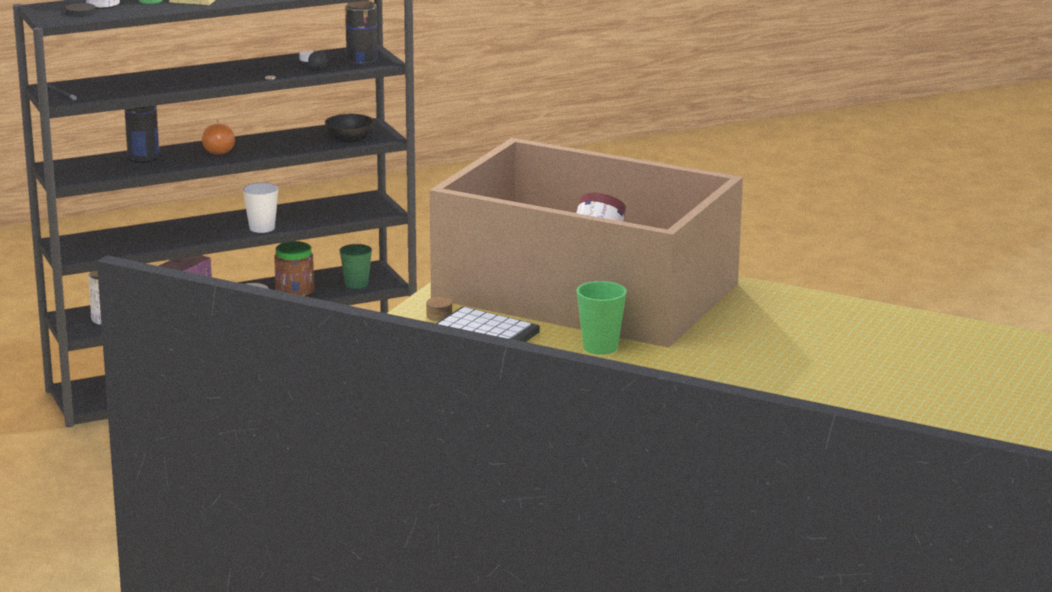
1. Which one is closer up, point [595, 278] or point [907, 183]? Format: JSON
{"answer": "point [595, 278]"}
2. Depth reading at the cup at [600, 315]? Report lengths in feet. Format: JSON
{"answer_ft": 10.3}
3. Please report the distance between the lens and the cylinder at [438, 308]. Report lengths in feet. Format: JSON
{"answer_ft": 10.7}
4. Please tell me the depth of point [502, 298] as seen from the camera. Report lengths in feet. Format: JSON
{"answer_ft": 10.8}
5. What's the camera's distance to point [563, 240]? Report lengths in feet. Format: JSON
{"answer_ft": 10.5}
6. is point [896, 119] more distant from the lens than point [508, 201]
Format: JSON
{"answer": true}
